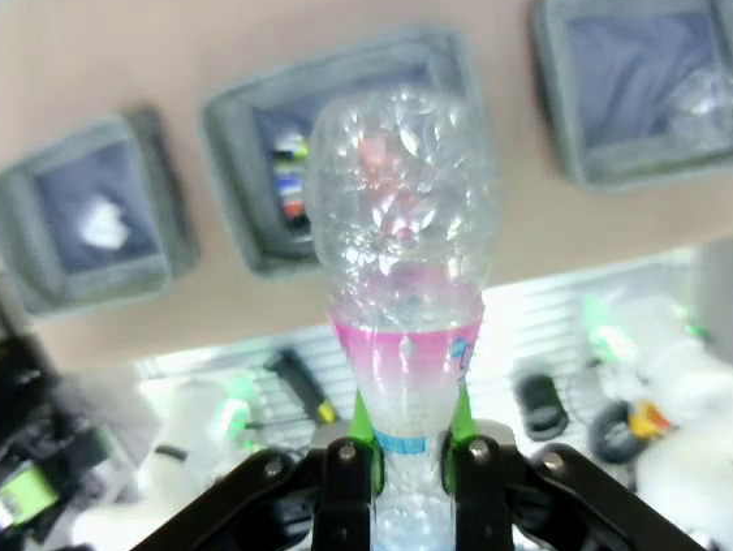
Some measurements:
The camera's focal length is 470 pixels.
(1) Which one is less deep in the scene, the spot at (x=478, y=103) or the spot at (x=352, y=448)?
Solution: the spot at (x=352, y=448)
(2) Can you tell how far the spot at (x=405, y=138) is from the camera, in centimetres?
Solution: 9.3 centimeters
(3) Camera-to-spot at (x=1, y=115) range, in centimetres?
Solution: 54.0 centimeters
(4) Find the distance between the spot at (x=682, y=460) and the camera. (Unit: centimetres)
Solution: 42.7 centimeters
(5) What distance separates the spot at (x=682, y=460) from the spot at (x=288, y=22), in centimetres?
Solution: 67.2 centimeters
